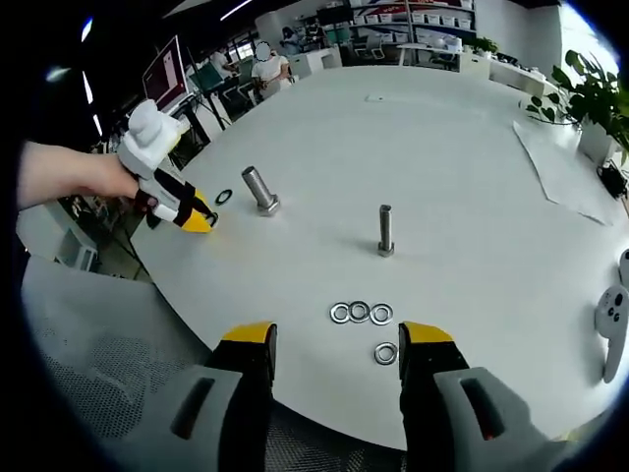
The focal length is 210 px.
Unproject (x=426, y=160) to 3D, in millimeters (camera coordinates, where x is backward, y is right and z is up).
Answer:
(-264, 139, 106)

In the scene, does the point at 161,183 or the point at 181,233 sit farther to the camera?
the point at 181,233

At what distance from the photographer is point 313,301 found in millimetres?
185

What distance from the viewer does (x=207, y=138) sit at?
736 millimetres

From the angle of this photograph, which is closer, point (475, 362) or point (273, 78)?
point (475, 362)

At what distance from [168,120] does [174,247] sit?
8.53 inches

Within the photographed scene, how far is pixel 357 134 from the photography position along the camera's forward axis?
342mm

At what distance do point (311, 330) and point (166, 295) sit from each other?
23.4 cm

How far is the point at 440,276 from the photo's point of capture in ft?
0.56

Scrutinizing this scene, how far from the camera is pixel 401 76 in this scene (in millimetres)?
576

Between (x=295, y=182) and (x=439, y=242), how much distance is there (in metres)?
0.21

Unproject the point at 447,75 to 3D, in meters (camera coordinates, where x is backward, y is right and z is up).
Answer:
(-0.565, 0.490, 0.661)

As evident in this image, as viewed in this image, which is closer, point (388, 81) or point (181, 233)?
point (181, 233)

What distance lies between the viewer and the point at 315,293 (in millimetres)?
189

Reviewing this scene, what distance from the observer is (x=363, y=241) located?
21.1 cm

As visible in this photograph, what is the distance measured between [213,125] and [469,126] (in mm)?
2686

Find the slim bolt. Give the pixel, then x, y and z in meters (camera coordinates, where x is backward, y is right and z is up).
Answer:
(384,231), at (-0.171, 0.046, 0.002)

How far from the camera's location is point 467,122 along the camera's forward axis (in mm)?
314

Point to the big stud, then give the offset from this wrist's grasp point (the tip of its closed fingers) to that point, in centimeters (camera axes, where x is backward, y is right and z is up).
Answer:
[259,190], offset (-11.2, -9.6, 10.9)
